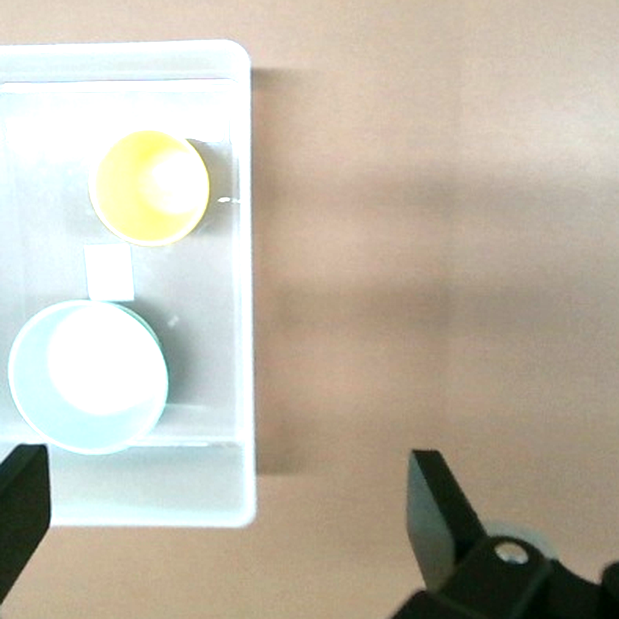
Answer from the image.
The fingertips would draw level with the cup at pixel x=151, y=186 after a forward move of 31.7 centimetres.
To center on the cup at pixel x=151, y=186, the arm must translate left.
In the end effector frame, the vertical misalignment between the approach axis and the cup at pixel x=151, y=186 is 8.7 centimetres up.
